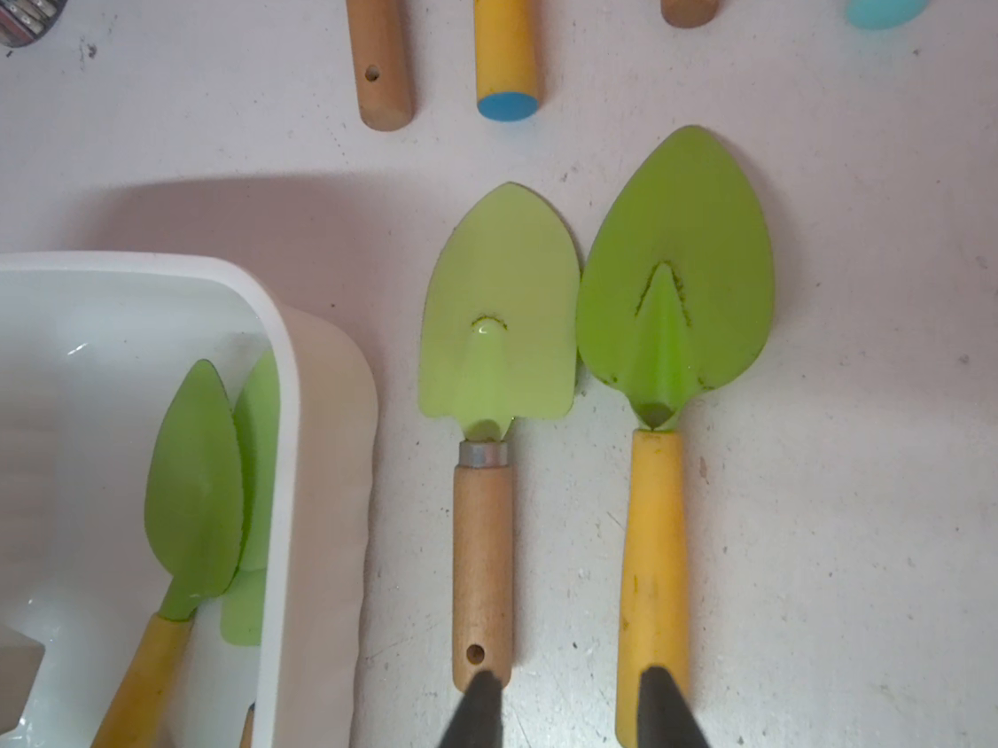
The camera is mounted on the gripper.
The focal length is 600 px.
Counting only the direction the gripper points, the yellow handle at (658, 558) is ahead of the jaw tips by 8.8 centimetres.
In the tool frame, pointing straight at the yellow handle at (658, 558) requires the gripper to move down.
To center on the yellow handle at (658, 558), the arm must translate right.
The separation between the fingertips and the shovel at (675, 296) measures 13.7 centimetres.
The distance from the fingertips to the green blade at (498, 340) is 15.7 centimetres.
